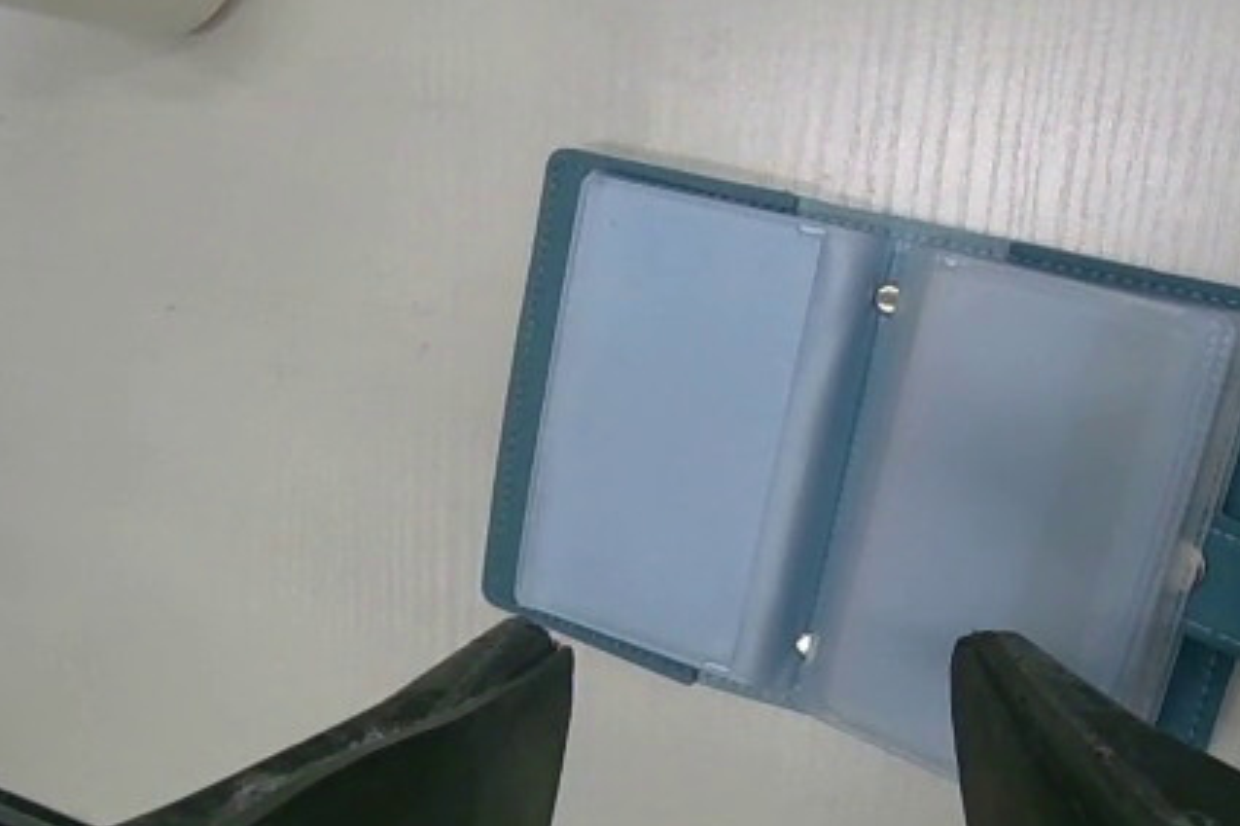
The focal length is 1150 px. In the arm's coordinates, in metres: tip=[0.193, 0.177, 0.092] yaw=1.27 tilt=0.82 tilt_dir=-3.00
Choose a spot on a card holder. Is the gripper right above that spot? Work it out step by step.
Card holder: at (818, 439)
Going straight down, the gripper lands at: (926, 551)
Offset right in the image ≈ -0.022 m
Offset up in the image ≈ 0.020 m
Image right, in the arm's axes = (cos(yaw), sin(yaw)) = (cos(1.27), sin(1.27)) = (0.296, 0.955)
Image up, in the arm's axes = (-sin(yaw), cos(yaw)) = (-0.955, 0.296)
Move = offset right * image right + offset up * image up = -0.022 * (0.296, 0.955) + 0.020 * (-0.955, 0.296) = (-0.026, -0.015) m
Target = tip + move = (0.193, 0.177) + (-0.026, -0.015) = (0.167, 0.162) m
Distance to move = sqrt((-0.026)^2 + (-0.015)^2) = 0.030 m
Lined up (within 0.02 m)? 0.030 >= 0.02, so no
